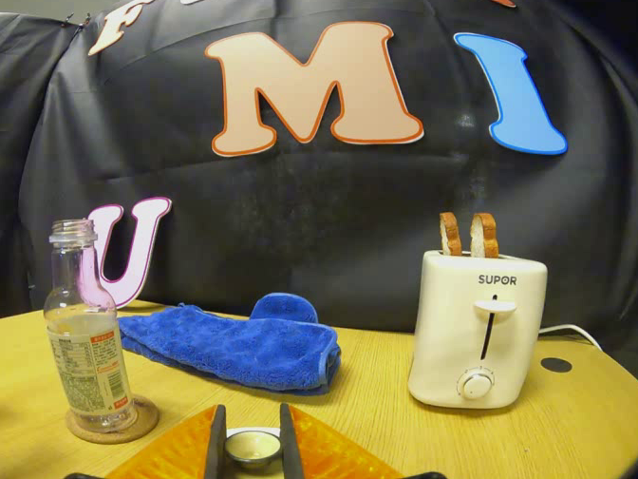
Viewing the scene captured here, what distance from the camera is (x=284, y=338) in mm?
343

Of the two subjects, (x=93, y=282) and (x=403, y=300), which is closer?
(x=93, y=282)

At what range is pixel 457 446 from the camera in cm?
18.9

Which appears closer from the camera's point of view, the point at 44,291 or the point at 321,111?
the point at 321,111

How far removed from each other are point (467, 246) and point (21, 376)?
0.703 metres

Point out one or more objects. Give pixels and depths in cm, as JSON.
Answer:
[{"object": "teacup lid", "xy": [253, 447], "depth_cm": 9.9}]

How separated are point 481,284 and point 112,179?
2.733 feet

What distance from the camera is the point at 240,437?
105 mm

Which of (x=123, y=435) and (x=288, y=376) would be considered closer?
(x=123, y=435)

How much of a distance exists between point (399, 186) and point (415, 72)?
24.1 centimetres

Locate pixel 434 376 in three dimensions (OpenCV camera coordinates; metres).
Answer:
(0.123, 0.147, 0.260)

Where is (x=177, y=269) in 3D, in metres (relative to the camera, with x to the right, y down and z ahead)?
(-0.320, 0.073, 0.626)

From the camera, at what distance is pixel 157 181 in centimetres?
61.2

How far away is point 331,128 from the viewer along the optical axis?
0.484 meters

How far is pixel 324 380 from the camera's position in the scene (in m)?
0.274

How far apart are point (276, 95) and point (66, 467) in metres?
0.625

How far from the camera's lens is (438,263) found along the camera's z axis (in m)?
0.276

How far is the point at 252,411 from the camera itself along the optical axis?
0.810ft
